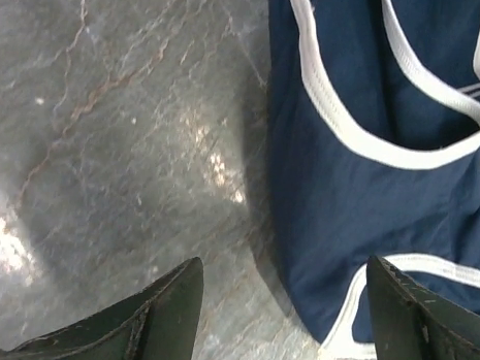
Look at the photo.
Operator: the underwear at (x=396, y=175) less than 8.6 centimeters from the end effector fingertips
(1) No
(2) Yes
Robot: (2)
